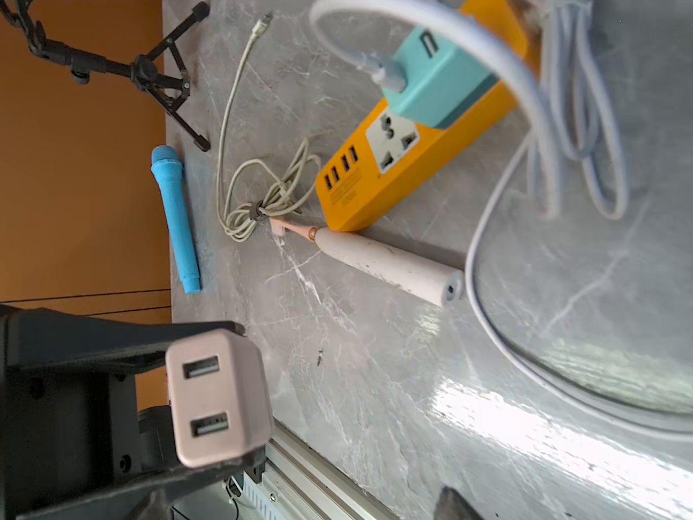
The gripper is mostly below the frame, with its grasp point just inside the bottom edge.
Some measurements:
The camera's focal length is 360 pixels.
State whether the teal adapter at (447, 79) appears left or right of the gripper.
Right
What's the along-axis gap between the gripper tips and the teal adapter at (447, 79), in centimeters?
Approximately 13.0 centimetres
